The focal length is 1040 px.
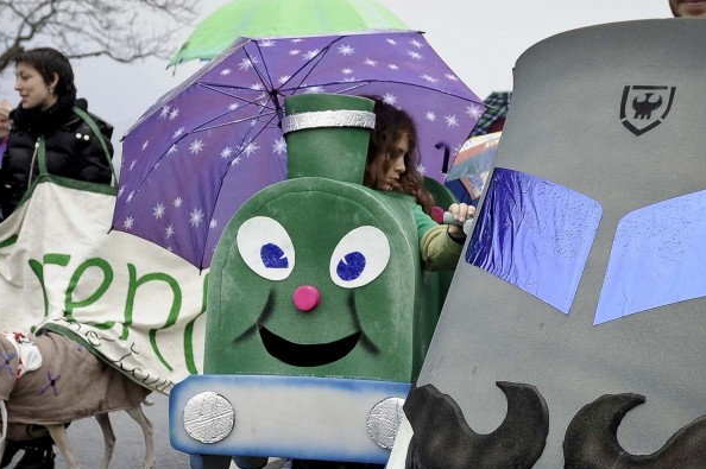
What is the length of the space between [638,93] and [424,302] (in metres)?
1.10

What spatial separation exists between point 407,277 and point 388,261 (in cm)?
7

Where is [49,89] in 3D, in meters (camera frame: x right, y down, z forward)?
(-1.64, -0.78, 5.80)

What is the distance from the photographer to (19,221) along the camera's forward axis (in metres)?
6.20

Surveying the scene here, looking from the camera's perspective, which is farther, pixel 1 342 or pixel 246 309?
pixel 1 342

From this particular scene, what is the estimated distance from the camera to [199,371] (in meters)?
5.76

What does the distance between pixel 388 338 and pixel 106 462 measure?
3.01m

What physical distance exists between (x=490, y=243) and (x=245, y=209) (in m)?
0.98

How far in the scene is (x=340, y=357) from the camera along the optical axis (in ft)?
9.94

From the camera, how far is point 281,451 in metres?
3.01

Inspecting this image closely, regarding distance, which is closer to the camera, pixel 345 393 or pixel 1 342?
pixel 345 393

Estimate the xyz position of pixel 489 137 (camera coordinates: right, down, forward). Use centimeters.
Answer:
(83, -59, 639)

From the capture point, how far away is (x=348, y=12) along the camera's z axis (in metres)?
7.77

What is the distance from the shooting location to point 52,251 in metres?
5.97

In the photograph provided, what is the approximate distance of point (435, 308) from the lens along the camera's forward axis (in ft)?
10.8

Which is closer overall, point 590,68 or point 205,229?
point 590,68

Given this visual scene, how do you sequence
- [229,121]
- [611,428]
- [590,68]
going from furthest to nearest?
[229,121], [590,68], [611,428]

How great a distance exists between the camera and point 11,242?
6228 mm

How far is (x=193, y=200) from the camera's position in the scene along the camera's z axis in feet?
14.0

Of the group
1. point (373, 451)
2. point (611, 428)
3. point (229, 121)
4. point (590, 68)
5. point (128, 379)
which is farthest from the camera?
point (128, 379)

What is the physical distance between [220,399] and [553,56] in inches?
54.3

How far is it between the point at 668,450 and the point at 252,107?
264 centimetres

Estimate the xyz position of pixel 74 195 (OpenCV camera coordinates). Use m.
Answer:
(-1.57, -0.22, 6.00)
